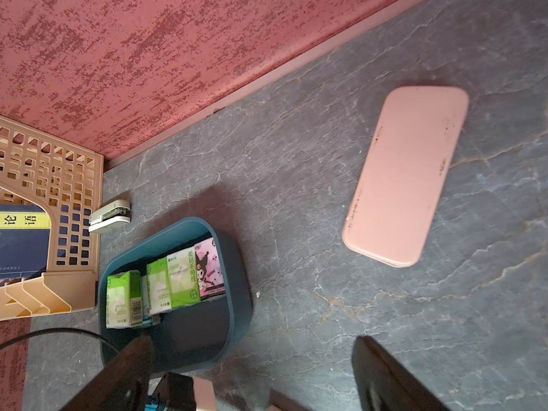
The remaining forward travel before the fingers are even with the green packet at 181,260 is 8.9 inches.
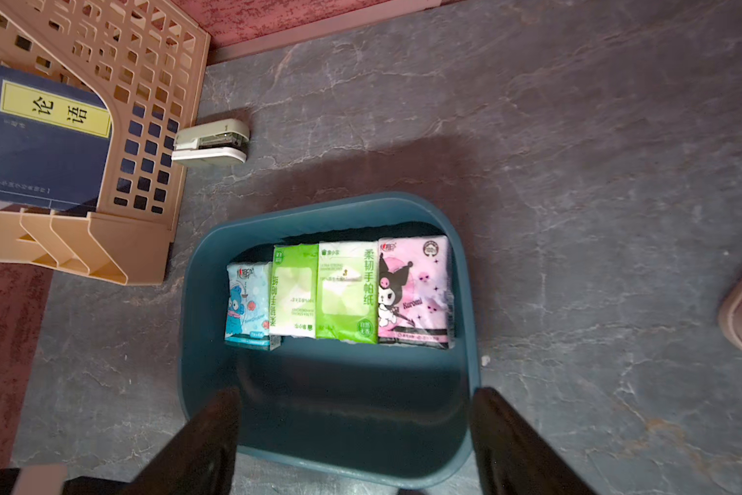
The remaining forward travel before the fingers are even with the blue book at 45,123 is 11.7 inches.
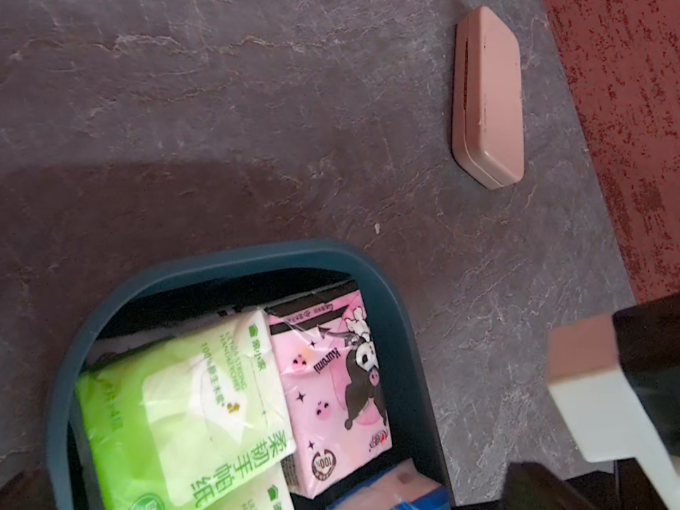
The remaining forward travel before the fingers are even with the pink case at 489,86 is 14.4 inches.
